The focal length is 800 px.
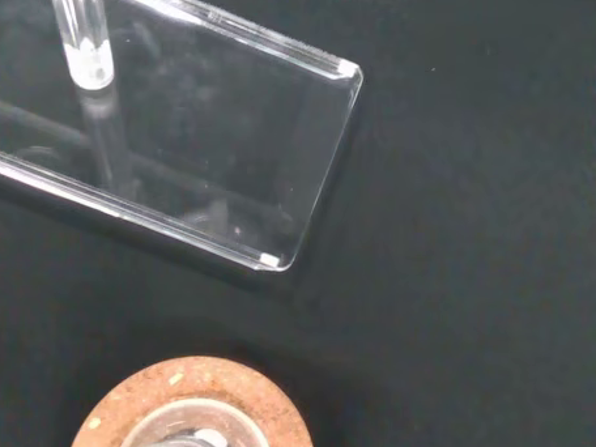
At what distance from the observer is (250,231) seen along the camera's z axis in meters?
0.308

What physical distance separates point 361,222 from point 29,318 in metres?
0.127

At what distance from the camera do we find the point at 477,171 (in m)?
0.330

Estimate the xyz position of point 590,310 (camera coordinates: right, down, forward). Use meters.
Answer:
(0.117, 0.035, 0.318)

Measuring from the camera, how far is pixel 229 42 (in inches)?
13.04

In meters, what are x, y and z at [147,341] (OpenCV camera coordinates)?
(-0.054, 0.042, 0.291)

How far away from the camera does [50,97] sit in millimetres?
313

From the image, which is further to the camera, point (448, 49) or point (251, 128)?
point (448, 49)

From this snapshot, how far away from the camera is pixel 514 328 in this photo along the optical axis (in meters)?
0.311

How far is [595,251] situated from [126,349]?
190 millimetres

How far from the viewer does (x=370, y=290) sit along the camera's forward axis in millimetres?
308

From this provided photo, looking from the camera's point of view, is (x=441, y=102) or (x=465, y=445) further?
(x=441, y=102)

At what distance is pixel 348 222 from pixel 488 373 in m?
0.079

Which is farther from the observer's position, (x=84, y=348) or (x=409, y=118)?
(x=409, y=118)

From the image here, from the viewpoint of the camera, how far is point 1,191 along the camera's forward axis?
301mm

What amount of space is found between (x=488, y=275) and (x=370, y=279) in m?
0.048

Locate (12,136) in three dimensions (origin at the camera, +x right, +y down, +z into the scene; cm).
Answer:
(-10.7, -3.3, 30.7)

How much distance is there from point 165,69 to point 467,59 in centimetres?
13.0

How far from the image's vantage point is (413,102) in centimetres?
33.6

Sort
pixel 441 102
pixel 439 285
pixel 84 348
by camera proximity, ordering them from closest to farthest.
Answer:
pixel 84 348
pixel 439 285
pixel 441 102

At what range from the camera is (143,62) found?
32.3cm

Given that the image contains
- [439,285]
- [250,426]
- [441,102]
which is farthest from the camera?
[441,102]

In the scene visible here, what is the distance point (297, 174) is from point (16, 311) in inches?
4.51
